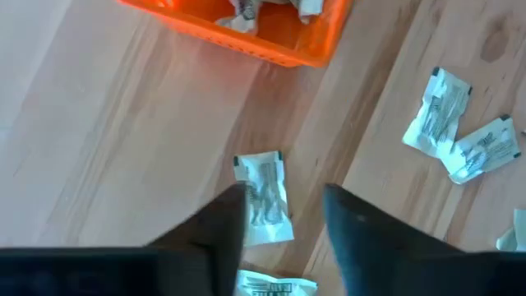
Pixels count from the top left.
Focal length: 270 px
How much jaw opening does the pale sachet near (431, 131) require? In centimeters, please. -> 3.1 cm
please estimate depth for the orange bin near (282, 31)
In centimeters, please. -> 18.7 cm
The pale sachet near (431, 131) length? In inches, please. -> 2.4 in
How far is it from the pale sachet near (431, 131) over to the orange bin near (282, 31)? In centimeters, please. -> 13.0 cm
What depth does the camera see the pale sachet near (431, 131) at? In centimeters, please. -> 19.4 cm
